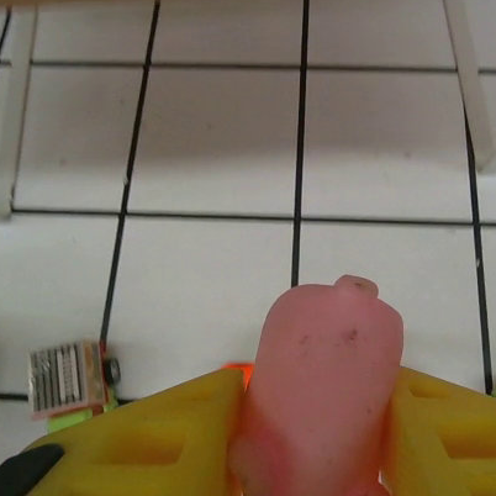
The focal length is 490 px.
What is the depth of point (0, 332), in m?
0.26
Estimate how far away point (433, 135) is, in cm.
29.0
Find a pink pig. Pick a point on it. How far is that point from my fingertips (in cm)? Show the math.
Where the fingertips would meet: pixel (310, 394), depth ~ 9.3 cm
Pink pig: pixel (304, 449), depth ~ 7.2 cm
Ahead = object depth - fingertip depth = 7.2 - 9.3 = -2.1 cm
Right of the fingertips ~ -0.1 cm
Down from the fingertips ~ 0.0 cm
Distance = sqrt(ahead**2 + right**2 + down**2) = sqrt((-2.1)**2 + (-0.1)**2 + 0.0**2) = 2.1 cm
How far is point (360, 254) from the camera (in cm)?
26.8
